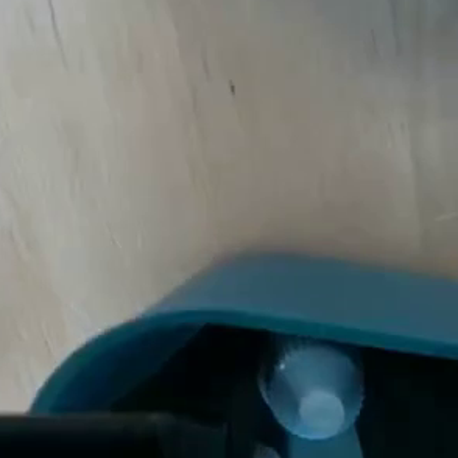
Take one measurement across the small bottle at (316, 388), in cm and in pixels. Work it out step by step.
True size ≈ 1.6 cm
Edges: (260, 388), (362, 388)
Apparent size = 362 − 260 = 102 px
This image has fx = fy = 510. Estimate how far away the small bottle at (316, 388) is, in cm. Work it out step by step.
Depth = focal length × true size ÷ apparent size = 510 × 1.6 ÷ 102 = 8.0 cm
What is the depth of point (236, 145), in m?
0.120
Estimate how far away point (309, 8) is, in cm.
11.1
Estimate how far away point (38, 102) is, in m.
0.121
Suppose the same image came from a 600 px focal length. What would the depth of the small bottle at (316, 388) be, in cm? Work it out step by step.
Depth = focal length × true size ÷ apparent size = 600 × 1.6 ÷ 102 = 9.4 cm
